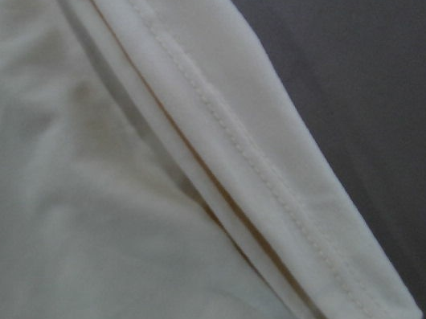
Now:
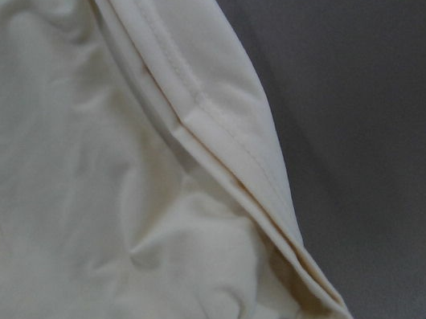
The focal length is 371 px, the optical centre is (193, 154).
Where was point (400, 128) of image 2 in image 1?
out of view
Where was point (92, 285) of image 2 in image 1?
out of view
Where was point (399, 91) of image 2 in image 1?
out of view
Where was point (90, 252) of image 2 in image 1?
out of view
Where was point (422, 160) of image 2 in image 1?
out of view
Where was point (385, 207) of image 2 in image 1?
out of view
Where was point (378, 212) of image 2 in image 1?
out of view
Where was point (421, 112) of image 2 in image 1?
out of view
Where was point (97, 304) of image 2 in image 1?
out of view
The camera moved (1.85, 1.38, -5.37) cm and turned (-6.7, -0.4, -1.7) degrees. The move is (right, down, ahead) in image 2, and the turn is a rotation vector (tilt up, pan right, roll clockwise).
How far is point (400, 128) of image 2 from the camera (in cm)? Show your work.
Match in image 1: out of view, so can't triangulate
Estimated depth ≈ 19.8 cm
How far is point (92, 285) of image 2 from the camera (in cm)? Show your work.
Match in image 1: out of view, so can't triangulate
Estimated depth ≈ 21.6 cm
